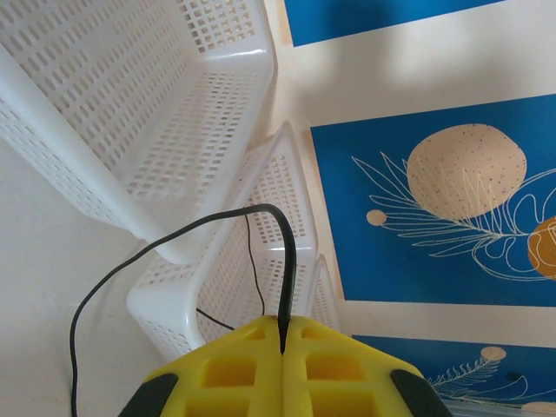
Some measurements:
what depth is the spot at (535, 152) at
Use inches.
Approx. 19.4 in.
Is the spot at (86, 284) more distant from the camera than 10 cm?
Yes.
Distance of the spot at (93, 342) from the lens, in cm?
Approx. 29.4 cm.
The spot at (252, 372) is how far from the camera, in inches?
Approx. 2.8 in.
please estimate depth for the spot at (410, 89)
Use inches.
Approx. 19.1 in.
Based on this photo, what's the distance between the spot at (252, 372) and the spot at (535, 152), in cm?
Approx. 57.8 cm.
